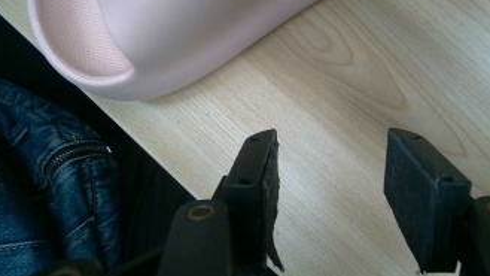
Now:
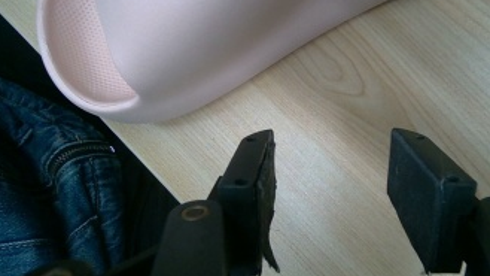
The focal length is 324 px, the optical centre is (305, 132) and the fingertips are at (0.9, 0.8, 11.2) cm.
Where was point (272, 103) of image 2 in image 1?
[264, 76]
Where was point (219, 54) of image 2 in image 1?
[210, 26]
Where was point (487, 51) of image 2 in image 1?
[467, 17]
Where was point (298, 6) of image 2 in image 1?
out of view
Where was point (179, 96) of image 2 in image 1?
[173, 66]
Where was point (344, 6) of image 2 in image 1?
out of view
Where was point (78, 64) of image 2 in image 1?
[71, 39]
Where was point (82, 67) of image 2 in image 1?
[76, 42]
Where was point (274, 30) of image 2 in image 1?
out of view
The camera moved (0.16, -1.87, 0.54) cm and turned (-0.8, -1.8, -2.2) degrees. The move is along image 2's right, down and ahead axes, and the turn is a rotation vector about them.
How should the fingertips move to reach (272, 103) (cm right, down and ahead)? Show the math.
Match in image 1: (264, 76)
Lens distortion: small
Corrected for the turn = (264, 76) rotated by (0.8, 1.8, 2.2) degrees = (276, 70)
Disparity in y = 70 − 103 = -33 px
Pixels from centre = 70 − 132 = -62 px
Depth = (focal length × move down − pixels from centre × move ahead) ÷ disparity = (324 × (-1.87) − (-62) × 0.54) ÷ (-33) = (-605.88 − (-33.48)) ÷ (-33) = -572.4 ÷ (-33) = 17.3 cm
Right of the camera = (x − centre x) × depth ÷ focal length = (272 − 305) × 17.3 ÷ 324 = -1.8 cm
Down from the camera = (y − centre y) × depth ÷ focal length = (103 − 132) × 17.3 ÷ 324 = -1.5 cm
From the fingertips = (right, down, depth) − fingertips = (-1.8, -1.5, 17.3) − (0.9, 0.8, 11.2) = (-2.7, -2.3, 6.1) cm
Would closing now pinch that exact spot? no
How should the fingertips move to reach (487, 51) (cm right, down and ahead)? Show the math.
Match in image 1: (467, 17)
Lens distortion: small
Corrected for the turn = (467, 17) rotated by (0.8, 1.8, 2.2) degrees = (485, 17)
Disparity in y = 17 − 51 = -34 px
Pixels from centre = 17 − 132 = -115 px
Depth = (focal length × move down − pixels from centre × move ahead) ÷ disparity = (324 × (-1.87) − (-115) × 0.54) ÷ (-34) = (-605.88 − (-62.1)) ÷ (-34) = -543.78 ÷ (-34) = 16.0 cm
Right of the camera = (x − centre x) × depth ÷ focal length = (487 − 305) × 16.0 ÷ 324 = 9.0 cm
Down from the camera = (y − centre y) × depth ÷ focal length = (51 − 132) × 16.0 ÷ 324 = -4.0 cm
From the fingertips = (right, down, depth) − fingertips = (9.0, -4.0, 16.0) − (0.9, 0.8, 11.2) = (8.1, -4.8, 4.8) cm
Would closing now pinch that exact spot? no
